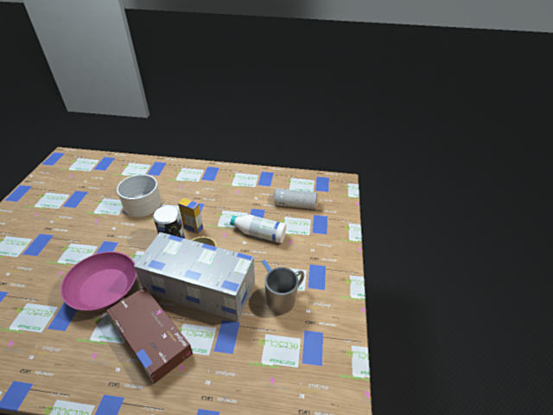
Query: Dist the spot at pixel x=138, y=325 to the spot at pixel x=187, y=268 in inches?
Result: 6.2
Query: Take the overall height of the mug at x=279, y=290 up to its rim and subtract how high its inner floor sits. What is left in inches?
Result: 3.1
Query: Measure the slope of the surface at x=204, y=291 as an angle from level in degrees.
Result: 90
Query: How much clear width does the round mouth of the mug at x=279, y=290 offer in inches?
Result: 2.7
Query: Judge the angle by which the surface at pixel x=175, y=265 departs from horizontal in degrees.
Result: 0
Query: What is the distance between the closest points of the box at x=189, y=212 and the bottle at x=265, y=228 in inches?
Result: 3.2
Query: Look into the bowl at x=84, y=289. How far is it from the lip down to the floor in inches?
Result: 1.4
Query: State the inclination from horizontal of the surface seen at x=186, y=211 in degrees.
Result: 89
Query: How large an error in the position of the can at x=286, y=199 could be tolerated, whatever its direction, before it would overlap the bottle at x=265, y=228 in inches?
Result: 3.6
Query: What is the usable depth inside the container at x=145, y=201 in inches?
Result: 2.7
